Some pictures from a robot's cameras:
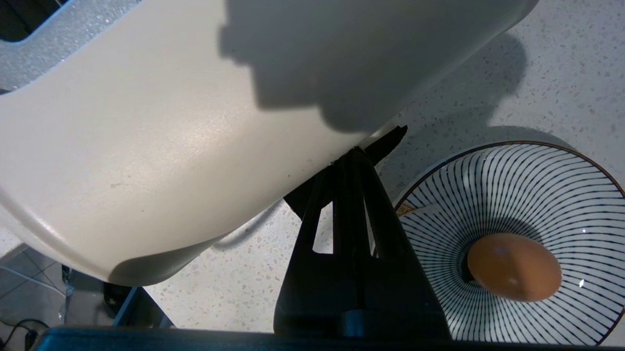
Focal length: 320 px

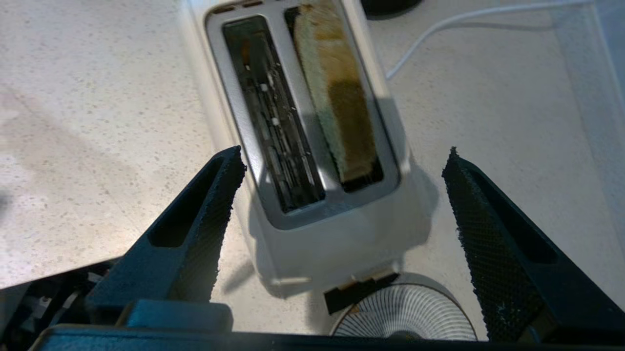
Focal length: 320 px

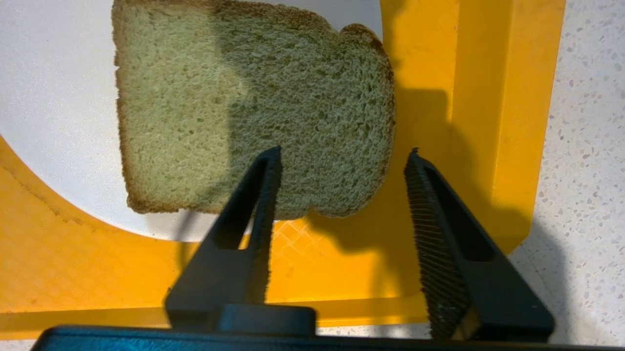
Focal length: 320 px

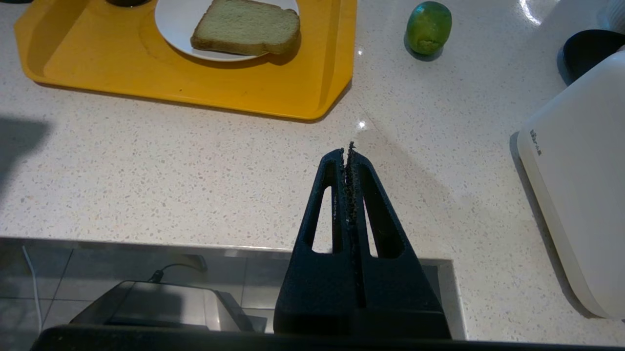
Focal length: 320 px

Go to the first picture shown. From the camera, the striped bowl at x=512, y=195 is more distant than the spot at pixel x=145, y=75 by 0.154 metres.
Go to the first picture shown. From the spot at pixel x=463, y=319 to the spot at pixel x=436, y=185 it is 0.115 metres.
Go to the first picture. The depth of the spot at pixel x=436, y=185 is 0.211 metres.
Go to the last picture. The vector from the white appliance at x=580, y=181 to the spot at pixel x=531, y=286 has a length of 0.122 metres.
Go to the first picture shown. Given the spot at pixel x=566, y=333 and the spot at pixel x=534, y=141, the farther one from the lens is the spot at pixel x=566, y=333.
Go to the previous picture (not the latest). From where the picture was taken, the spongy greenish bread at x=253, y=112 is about 0.149 metres away.
